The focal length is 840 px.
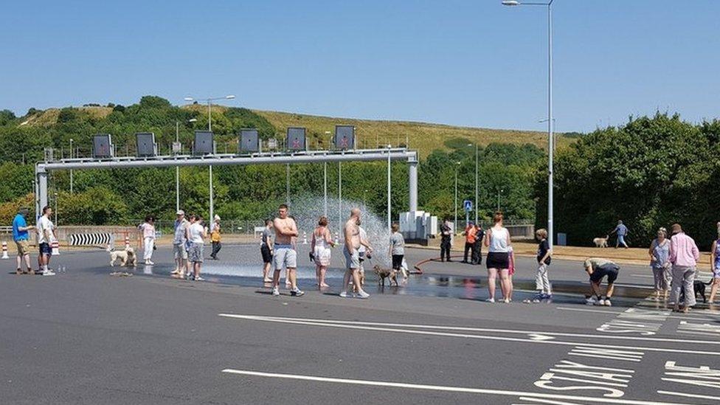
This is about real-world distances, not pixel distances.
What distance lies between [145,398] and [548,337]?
618cm

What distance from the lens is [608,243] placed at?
4506 centimetres

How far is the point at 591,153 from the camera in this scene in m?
48.0

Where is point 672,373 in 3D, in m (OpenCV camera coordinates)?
(3.48, 1.90, 9.38)

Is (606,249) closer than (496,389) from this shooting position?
No

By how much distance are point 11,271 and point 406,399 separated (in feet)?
62.5

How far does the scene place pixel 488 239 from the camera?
1645 cm

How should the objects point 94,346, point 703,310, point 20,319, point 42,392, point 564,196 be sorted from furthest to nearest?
1. point 564,196
2. point 703,310
3. point 20,319
4. point 94,346
5. point 42,392

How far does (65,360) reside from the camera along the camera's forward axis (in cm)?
982

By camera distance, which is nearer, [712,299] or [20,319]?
[20,319]

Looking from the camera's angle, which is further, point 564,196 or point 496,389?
point 564,196

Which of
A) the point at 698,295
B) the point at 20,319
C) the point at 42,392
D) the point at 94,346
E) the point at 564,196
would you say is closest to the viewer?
the point at 42,392

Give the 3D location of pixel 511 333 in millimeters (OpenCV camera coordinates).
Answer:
(2206, 1911, 12273)

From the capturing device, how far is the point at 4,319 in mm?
13273

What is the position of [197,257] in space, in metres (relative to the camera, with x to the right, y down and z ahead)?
(-4.06, 1.38, 21.06)

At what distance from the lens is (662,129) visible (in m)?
43.7

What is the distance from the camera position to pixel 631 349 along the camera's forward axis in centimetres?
1102

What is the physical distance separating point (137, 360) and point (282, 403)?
2778 millimetres

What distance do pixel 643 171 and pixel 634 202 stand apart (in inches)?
91.7

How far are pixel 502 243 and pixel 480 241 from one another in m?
15.0

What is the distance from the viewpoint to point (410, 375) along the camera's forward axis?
9.10 m

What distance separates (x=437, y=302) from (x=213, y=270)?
10.8 metres

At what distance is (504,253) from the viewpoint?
16281 millimetres
